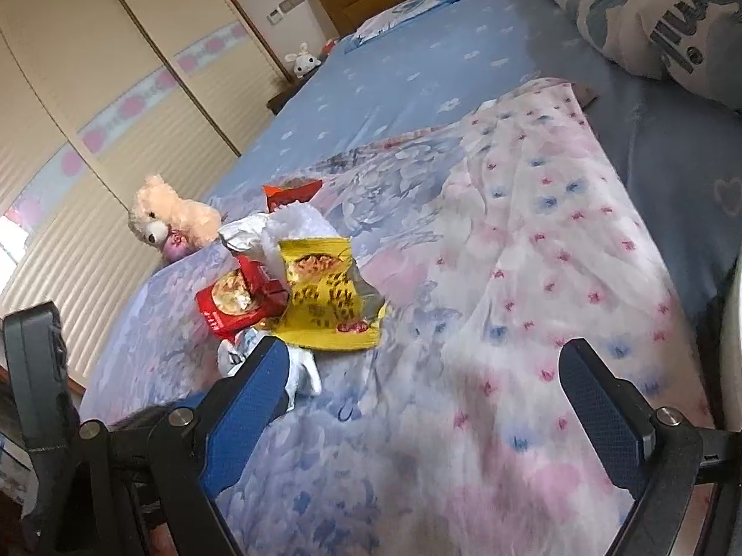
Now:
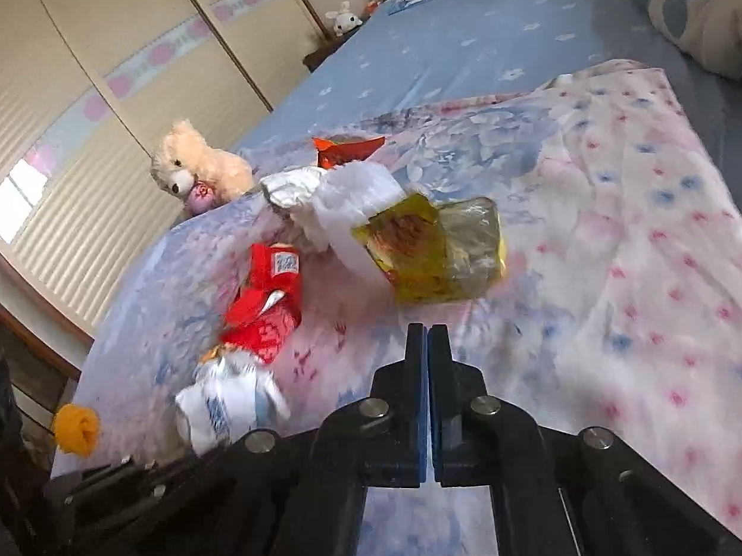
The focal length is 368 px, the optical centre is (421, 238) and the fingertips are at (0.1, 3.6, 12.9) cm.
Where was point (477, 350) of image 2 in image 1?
[385, 350]
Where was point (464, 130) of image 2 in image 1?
[390, 166]
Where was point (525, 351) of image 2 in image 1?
[419, 346]
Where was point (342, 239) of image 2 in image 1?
[278, 271]
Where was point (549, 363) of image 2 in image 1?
[437, 353]
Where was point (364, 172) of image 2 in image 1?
[298, 214]
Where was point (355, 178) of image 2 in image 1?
[290, 220]
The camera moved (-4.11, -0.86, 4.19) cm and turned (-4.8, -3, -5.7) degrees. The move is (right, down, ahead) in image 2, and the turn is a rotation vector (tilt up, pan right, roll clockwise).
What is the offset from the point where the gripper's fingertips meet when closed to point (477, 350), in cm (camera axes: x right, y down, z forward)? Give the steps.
Same point in image 1: (385, 350)
Lens distortion: small
With the camera's turn undone = (385, 350) rotated by (4.8, 3, 5.7) degrees = (396, 314)
Disparity in x = 396 − 477 = -81 px
Pixels from centre = 396 − 421 = -25 px
Depth = (focal length × move right − pixels from centre × move ahead) ÷ disparity = (368 × (-4.11) − (-25) × 4.19) ÷ (-81) = (-1512.48 − (-104.75)) ÷ (-81) = -1407.73 ÷ (-81) = 17.4 cm
Right of the camera ≈ 2.7 cm
Down from the camera ≈ 5.5 cm
Offset = (right, down, depth) − fingertips = (2.7, 5.5, 17.4) − (0.1, 3.6, 12.9) = (2.6, 1.9, 4.5) cm
Between the fingers? no
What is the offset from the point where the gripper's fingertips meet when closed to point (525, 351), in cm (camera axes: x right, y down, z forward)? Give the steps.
Same point in image 1: (419, 346)
Lens distortion: small
With the camera's turn undone = (419, 346) rotated by (4.8, 3, 5.7) degrees = (429, 314)
Disparity in x = 429 − 525 = -96 px
Pixels from centre = 429 − 421 = 8 px
Depth = (focal length × move right − pixels from centre × move ahead) ÷ disparity = (368 × (-4.11) − 8 × 4.19) ÷ (-96) = (-1512.48 − 33.52) ÷ (-96) = -1546 ÷ (-96) = 16.1 cm
Right of the camera ≈ 4.8 cm
Down from the camera ≈ 5.2 cm
Offset = (right, down, depth) − fingertips = (4.8, 5.2, 16.1) − (0.1, 3.6, 12.9) = (4.7, 1.6, 3.2) cm
Between the fingers? no
